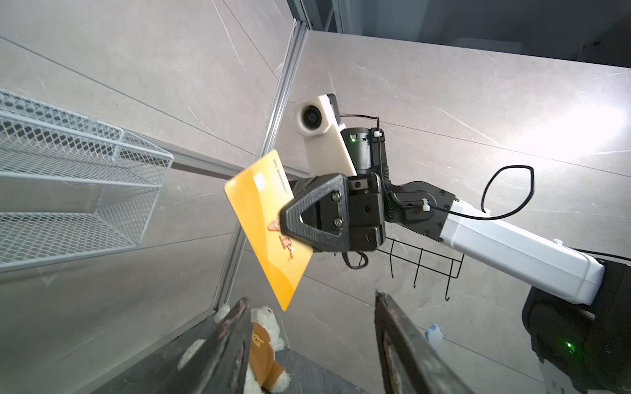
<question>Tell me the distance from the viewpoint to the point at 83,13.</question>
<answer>Roughly 11.2 inches.</answer>
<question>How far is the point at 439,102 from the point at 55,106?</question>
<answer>Roughly 31.6 inches.</answer>
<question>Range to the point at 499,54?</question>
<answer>Roughly 24.8 inches.</answer>
